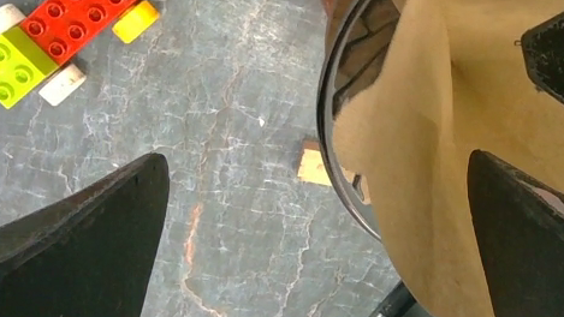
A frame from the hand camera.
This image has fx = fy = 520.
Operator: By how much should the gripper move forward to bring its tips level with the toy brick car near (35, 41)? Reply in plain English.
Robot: The toy brick car near (35, 41) is 133 millimeters ahead.
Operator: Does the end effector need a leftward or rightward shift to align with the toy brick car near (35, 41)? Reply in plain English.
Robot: Easy: left.
